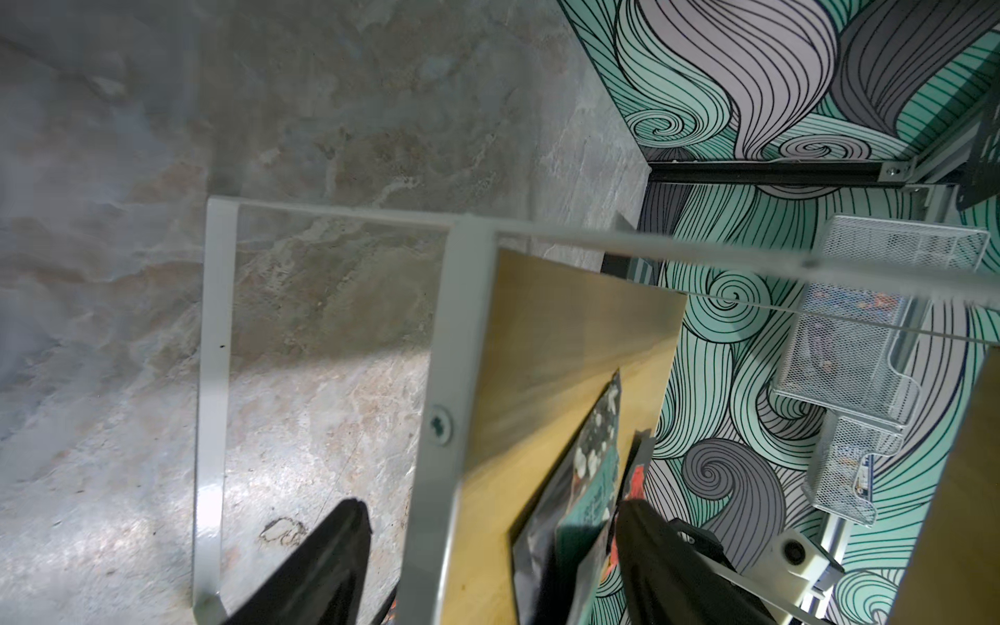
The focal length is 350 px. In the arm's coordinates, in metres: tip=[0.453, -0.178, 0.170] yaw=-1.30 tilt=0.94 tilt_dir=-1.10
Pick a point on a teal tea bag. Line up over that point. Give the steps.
Teal tea bag: at (595, 475)
Going straight down, the gripper lands at: (493, 516)
Offset right in the image ≈ 0.060 m
Offset up in the image ≈ -0.025 m, after correcting for the viewing angle (in raw pixels, the point is above the landing spot)
Image right, in the arm's axes = (cos(yaw), sin(yaw)) = (cos(-1.30), sin(-1.30)) = (0.267, -0.964)
Image up, in the arm's axes = (-sin(yaw), cos(yaw)) = (0.964, 0.267)
Move = offset right × image right + offset up × image up = 0.060 × (0.267, -0.964) + (-0.025) × (0.964, 0.267) = (-0.008, -0.065) m
Target = tip + move = (0.453, -0.178) + (-0.008, -0.065) = (0.445, -0.243) m
Distance to move = √((-0.008)² + (-0.065)²) = 0.065 m
Lined up before the move (within 0.02 m)? 0.065 ≥ 0.02, so no
